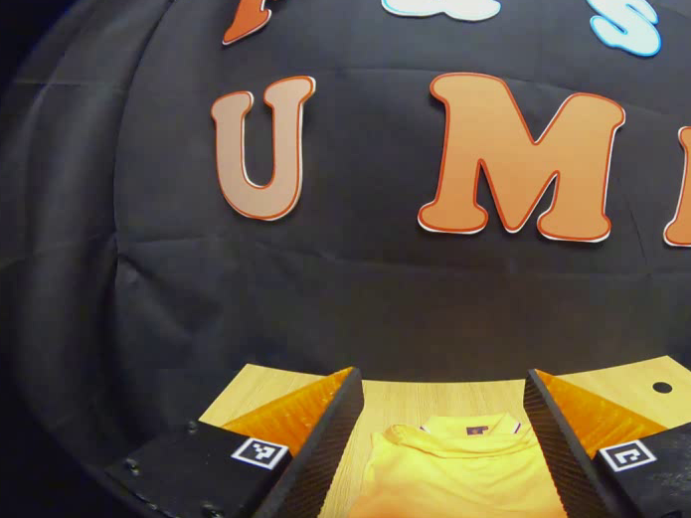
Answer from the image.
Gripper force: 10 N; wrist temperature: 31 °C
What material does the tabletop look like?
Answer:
Wood
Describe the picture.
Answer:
A gripper with two fingers is over a yellow collared garment on a light wood surface, with large orange letters on a black backdrop behind.
How much distance separates the camera from the wooden table located at (664, 373)? Use a full sentence.
Answer:
The depth of the wooden table located at (664, 373) is 0.439 metres.
What distance separates point (461, 395) from point (415, 346)? Use a full sentence.
Answer:
The direct distance between point (461, 395) and point (415, 346) works out to 0.162 metres.
How far are point (208, 403) and point (202, 117) from each other? Tell me briefly.
Answer:
The straight-line distance between point (208, 403) and point (202, 117) is 0.814 metres.
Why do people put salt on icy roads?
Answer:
Salt lowers the freezing point of water, which helps the ice melt.
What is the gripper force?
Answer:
The gripper force is 10 N.
Distance from the wooden table located at (664, 373) to point (331, 426)? Use a full sentence.
Answer:
The segment joining point (331, 426) and the wooden table located at (664, 373) has a length of 0.878 metres.
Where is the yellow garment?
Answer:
On the table, between the gripper fingers
